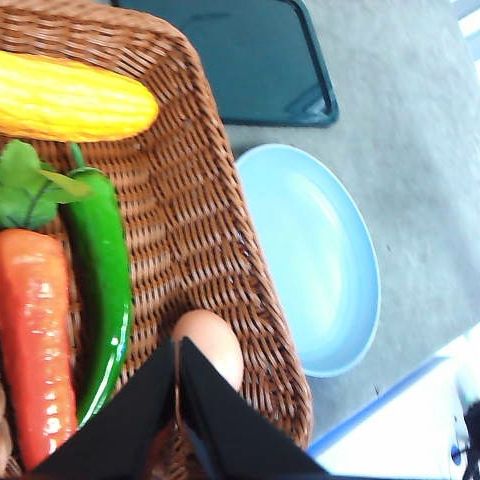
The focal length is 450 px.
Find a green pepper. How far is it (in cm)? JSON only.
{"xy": [102, 285], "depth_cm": 25.6}
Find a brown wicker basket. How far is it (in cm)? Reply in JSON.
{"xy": [190, 214], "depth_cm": 31.7}
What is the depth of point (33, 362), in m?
0.219
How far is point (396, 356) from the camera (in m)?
0.470
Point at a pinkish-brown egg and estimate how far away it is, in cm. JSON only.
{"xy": [212, 341], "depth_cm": 27.9}
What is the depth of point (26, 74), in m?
0.239
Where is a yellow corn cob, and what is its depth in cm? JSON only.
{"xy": [45, 95], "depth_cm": 24.6}
